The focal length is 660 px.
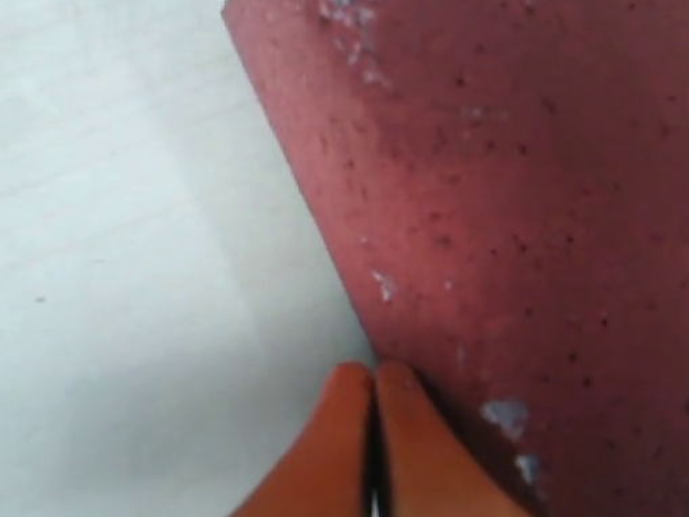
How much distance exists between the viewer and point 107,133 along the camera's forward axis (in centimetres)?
12.5

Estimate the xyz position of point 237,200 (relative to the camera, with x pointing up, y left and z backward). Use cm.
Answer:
(1.1, 2.1, -13.2)

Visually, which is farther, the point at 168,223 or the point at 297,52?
the point at 168,223

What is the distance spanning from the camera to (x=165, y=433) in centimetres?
13.1

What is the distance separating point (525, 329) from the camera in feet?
0.305

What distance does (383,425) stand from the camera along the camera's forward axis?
0.094 meters

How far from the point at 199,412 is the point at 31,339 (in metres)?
0.033

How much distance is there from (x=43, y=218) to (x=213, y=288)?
0.033m

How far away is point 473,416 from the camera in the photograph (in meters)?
0.098

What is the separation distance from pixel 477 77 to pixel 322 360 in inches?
2.77

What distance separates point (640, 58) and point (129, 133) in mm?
89

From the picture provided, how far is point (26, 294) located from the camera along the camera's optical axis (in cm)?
12.2

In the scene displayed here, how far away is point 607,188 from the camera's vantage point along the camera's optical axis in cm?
9.6

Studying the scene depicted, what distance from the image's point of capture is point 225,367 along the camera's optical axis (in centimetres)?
13.3

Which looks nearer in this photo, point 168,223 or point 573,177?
point 573,177

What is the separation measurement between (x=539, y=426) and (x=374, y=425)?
0.023 m

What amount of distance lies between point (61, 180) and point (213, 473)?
0.063 m

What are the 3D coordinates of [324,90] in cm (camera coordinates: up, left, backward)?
(2.5, 0.3, -10.0)

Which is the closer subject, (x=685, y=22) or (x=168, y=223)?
(x=685, y=22)

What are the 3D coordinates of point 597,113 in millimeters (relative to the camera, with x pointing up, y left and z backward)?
(21, -37, -96)

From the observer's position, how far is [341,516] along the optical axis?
2.84 inches
